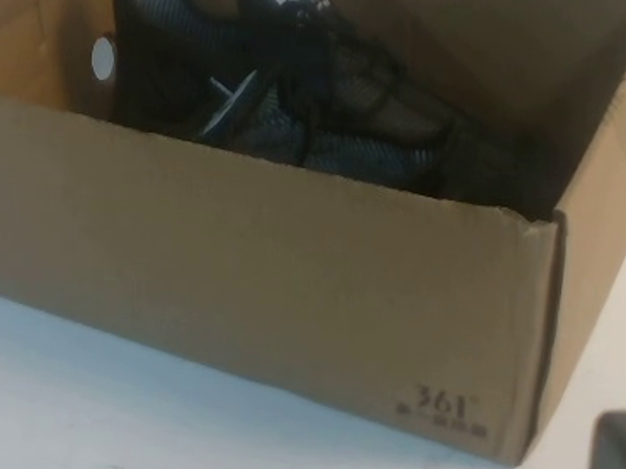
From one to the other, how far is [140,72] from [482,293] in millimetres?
265

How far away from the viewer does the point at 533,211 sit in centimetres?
48.7

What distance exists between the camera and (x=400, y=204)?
0.35 m

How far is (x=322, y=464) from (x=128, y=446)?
0.08 m

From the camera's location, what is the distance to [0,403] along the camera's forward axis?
0.44 m

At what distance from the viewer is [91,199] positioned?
16.98 inches

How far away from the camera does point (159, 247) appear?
431mm

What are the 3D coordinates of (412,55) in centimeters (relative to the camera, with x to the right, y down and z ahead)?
(5.3, -9.6, 55.7)

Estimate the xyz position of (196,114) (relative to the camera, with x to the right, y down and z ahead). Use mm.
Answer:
(-61, -63, 541)

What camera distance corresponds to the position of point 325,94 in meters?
0.50

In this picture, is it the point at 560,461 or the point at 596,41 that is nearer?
the point at 560,461

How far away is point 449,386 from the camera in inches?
15.72

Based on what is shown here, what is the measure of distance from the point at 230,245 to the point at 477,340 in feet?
0.34

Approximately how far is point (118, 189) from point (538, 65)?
9.21 inches

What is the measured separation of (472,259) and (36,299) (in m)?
0.23

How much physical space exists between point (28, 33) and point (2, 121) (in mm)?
119

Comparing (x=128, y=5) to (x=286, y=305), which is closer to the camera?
(x=286, y=305)

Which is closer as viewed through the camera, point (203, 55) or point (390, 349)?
point (390, 349)

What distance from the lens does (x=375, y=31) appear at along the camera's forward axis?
1.827 ft

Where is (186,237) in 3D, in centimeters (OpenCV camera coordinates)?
(-5.2, 0.1, 41.9)

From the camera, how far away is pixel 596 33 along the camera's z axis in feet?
1.67
